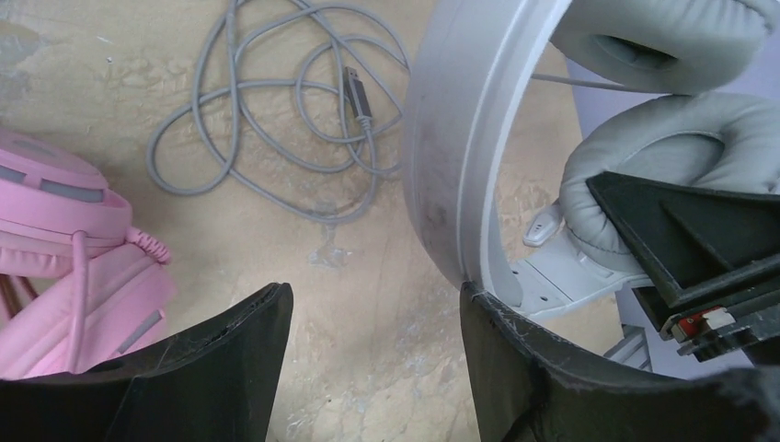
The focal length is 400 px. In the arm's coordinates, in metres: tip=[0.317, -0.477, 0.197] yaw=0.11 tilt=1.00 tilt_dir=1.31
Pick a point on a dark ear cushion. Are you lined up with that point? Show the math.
Dark ear cushion: pixel (667, 46)
Going straight down, the gripper lands at: (268, 271)
Error right in the image ≈ 0.098 m
Error up in the image ≈ 0.096 m
Image right, in the arm's axes = (cos(yaw), sin(yaw)) = (cos(0.11), sin(0.11)) = (0.994, 0.110)
Image up, in the arm's axes = (-sin(yaw), cos(yaw)) = (-0.110, 0.994)
Move = error right · image right + error up · image up = 0.098 · (0.994, 0.110) + 0.096 · (-0.110, 0.994) = (0.087, 0.106) m
Goal = tip + move = (0.317, -0.477) + (0.087, 0.106) = (0.404, -0.371) m
Length of the move = √(0.087² + 0.106²) = 0.137 m
Lined up (within 0.02 m)? 0.137 ≥ 0.02, so no
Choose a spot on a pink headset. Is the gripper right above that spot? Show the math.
Pink headset: pixel (72, 241)
Going straight down, the gripper lands at: (268, 271)
Error right in the image ≈ -0.106 m
Error up in the image ≈ 0.018 m
Image right, in the arm's axes = (cos(yaw), sin(yaw)) = (cos(0.11), sin(0.11)) = (0.994, 0.110)
Image up, in the arm's axes = (-sin(yaw), cos(yaw)) = (-0.110, 0.994)
Move = error right · image right + error up · image up = -0.106 · (0.994, 0.110) + 0.018 · (-0.110, 0.994) = (-0.107, 0.006) m
Goal = tip + move = (0.317, -0.477) + (-0.107, 0.006) = (0.210, -0.471) m
Length of the move = √((-0.107)² + 0.006²) = 0.107 m
Lined up (within 0.02 m)? 0.107 ≥ 0.02, so no
